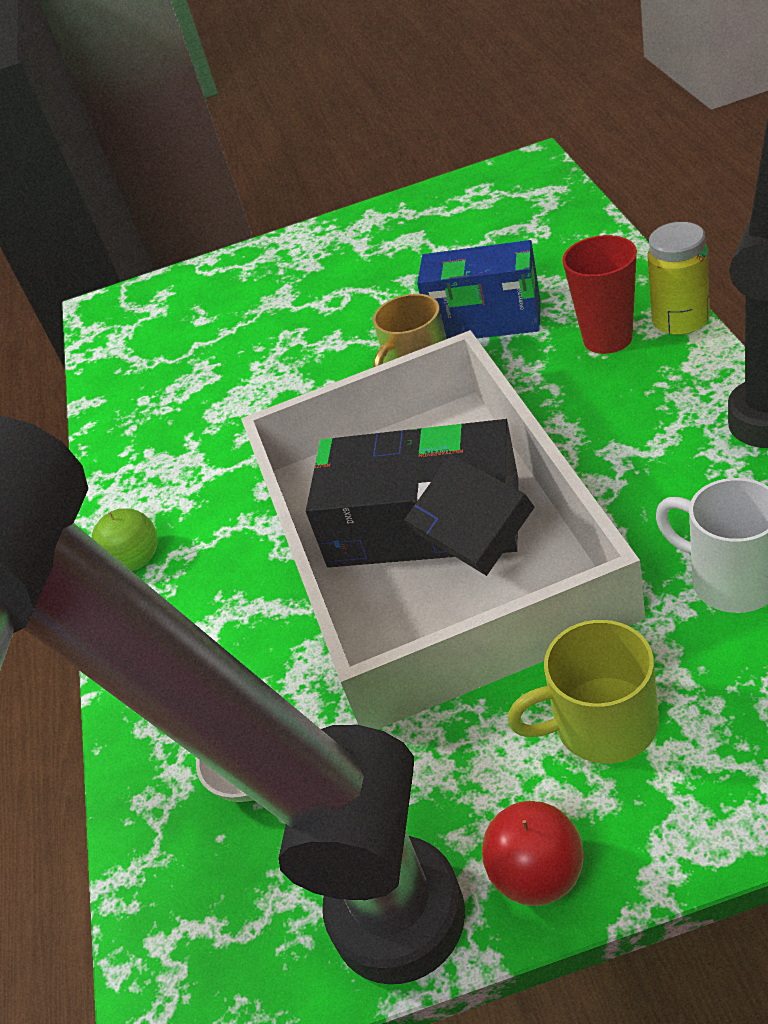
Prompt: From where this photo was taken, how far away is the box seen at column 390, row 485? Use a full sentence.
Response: From the viewpoint of this photo, the box seen at column 390, row 485 is 100.4 cm away.

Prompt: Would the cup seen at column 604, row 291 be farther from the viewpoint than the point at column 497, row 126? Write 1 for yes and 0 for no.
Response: 0

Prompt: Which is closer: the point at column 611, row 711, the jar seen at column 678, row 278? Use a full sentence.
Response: When the point at column 611, row 711 and the jar seen at column 678, row 278 are compared by distance to the camera, the closer is the point at column 611, row 711.

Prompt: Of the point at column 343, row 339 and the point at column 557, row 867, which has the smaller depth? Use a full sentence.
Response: Between the point at column 343, row 339 and the point at column 557, row 867, the one more in the foreground is the point at column 557, row 867.

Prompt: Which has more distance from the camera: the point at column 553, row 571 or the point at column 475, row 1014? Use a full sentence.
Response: Between the point at column 475, row 1014 and the point at column 553, row 571, the more distant from the lens is the point at column 475, row 1014.

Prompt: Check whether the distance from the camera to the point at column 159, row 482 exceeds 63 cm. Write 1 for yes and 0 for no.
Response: 1

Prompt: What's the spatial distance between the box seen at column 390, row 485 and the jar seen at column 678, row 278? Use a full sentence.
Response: The Euclidean distance from the box seen at column 390, row 485 to the jar seen at column 678, row 278 measures 39.6 cm.

